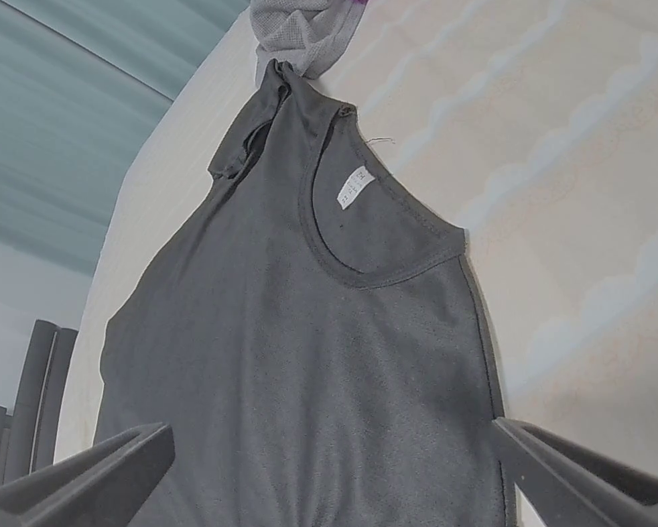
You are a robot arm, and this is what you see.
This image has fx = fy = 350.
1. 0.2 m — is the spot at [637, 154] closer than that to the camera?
yes
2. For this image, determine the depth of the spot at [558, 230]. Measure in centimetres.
Close to 13.9 cm.
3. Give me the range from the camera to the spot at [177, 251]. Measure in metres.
Looks like 0.446 m.
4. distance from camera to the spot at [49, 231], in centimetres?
Roughly 196.3 cm from the viewpoint.
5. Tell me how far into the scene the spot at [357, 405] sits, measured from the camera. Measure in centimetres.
Somewhere near 17.7 cm.
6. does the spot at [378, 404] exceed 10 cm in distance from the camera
yes
